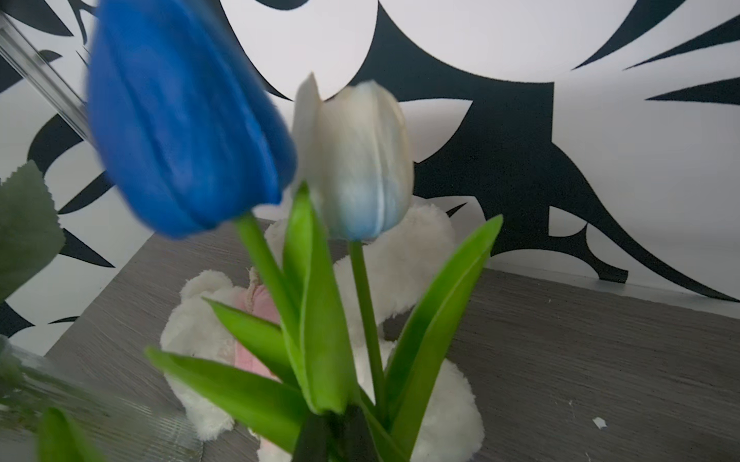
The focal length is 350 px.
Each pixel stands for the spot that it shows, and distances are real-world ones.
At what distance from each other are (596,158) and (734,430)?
0.184 metres

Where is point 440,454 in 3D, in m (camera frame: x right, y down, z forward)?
(0.040, 0.121, 0.206)

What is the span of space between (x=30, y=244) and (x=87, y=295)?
1.539ft

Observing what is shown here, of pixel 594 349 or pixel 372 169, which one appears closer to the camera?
pixel 372 169

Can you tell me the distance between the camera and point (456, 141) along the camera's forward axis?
30.7 cm

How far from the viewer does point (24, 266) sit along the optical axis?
244 mm

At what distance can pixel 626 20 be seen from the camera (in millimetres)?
202

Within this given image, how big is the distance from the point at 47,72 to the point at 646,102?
2.509 feet

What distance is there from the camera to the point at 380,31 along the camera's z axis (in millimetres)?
265

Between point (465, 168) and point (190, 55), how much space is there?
0.295 m

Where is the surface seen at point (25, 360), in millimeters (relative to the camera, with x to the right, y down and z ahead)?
(-243, 85, 233)

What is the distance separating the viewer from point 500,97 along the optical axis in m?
0.263

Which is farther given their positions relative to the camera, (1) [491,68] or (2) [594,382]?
(2) [594,382]

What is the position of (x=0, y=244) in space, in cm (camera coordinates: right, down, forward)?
(-26.3, 0.9, 23.2)

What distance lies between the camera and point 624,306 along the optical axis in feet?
0.995

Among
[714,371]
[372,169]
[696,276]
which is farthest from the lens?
[696,276]

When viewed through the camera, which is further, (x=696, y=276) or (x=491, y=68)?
(x=696, y=276)

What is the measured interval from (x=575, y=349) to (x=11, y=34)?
81.2cm

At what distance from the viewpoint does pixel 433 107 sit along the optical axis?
29.2cm

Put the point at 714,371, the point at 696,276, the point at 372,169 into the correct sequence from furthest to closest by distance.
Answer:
the point at 696,276 > the point at 714,371 > the point at 372,169

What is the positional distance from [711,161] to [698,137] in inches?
0.78

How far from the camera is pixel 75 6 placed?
15.30 inches

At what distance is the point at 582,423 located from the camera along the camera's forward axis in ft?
0.861
